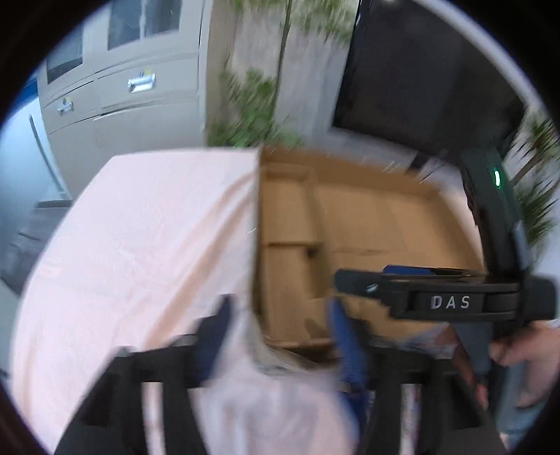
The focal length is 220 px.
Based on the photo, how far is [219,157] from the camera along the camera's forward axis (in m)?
0.47

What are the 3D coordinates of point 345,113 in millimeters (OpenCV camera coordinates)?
(246, -470, 697)

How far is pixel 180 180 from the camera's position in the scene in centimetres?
39.6

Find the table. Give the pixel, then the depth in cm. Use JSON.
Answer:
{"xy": [140, 245], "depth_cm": 27.8}

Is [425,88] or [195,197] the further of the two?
[425,88]

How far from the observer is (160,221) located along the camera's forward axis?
0.32 metres

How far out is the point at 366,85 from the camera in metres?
0.60

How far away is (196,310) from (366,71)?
853 mm

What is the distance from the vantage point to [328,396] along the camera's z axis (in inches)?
7.40

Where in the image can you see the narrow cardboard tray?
(285,245)

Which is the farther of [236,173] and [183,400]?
[236,173]

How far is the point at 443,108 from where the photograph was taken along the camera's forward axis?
605 mm

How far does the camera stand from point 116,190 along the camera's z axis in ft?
1.15

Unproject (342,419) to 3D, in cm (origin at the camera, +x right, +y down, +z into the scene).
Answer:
(6.9, 20.1, 16.9)

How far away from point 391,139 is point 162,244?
911 mm

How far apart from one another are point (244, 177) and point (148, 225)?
0.21 m

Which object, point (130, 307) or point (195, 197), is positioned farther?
point (195, 197)

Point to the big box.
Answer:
(385, 217)

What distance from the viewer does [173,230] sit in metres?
0.31

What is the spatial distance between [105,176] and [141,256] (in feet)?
0.97
